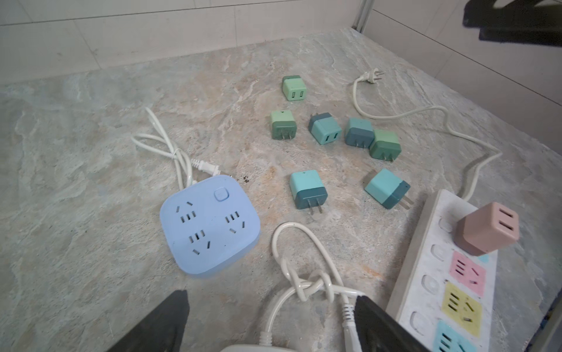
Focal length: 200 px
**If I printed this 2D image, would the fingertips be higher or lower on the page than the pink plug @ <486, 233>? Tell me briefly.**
The fingertips are lower in the 2D image.

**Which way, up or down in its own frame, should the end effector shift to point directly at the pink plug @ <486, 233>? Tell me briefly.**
It's down.

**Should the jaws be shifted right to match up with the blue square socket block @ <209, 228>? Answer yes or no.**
No

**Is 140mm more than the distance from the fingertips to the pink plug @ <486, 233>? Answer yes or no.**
No

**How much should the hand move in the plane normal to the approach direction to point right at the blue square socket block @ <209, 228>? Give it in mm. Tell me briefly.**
Move 66mm left and 48mm down.

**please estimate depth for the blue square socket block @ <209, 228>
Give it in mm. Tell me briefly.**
Its depth is about 217mm.

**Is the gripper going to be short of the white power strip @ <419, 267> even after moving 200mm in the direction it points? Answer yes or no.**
No

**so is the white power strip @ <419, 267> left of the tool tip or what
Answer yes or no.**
No

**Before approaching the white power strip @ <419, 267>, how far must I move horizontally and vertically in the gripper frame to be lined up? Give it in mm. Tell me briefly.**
It's 165mm right and 82mm down.

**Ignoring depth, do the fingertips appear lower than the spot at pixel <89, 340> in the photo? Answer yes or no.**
No.

